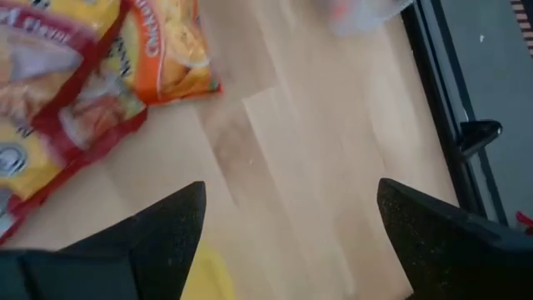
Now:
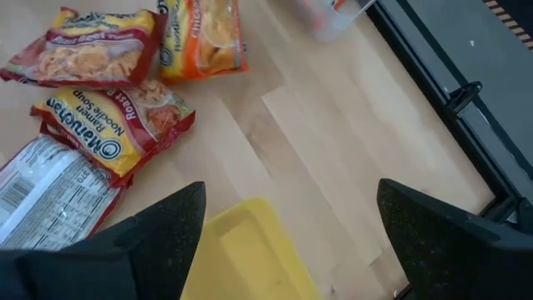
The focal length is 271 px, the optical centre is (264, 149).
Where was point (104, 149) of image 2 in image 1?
[0, 159]
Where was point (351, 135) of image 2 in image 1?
[341, 162]
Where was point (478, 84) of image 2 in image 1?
[499, 127]
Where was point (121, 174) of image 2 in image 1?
[26, 194]
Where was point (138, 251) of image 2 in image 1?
on the gripper
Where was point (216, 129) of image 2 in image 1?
[176, 134]
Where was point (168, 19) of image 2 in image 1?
out of view
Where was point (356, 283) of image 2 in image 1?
out of view
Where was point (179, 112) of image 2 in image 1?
[124, 108]
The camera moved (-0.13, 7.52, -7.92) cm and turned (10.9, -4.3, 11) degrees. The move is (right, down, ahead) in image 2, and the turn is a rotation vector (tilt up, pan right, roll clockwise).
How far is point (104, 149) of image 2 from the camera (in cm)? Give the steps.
In image 1: (0, 159)
Lens distortion: small
Corrected for the turn = (0, 159) rotated by (-10.9, 4.3, -11) degrees = (38, 257)
Parallax in y = 257 - 149 = 108 px
Pixels from centre = 257 - 149 = 108 px
Depth = (focal length × move down - pixels from centre × move ahead) / parallax = (271 × 7.52 - 108 × (-7.92)) / 108 = (2037.92 - (-855.36)) / 108 = 2893.28 / 108 = 26.8 cm
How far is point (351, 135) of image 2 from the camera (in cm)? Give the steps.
In image 1: (341, 162)
Lens distortion: small
Corrected for the turn = (341, 162) rotated by (-10.9, 4.3, -11) degrees = (372, 198)
Parallax in y = 198 - 135 = 63 px
Pixels from centre = 198 - 149 = 49 px
Depth = (focal length × move down - pixels from centre × move ahead) / parallax = (271 × 7.52 - 49 × (-7.92)) / 63 = (2037.92 - (-388.08)) / 63 = 2426 / 63 = 38.5 cm
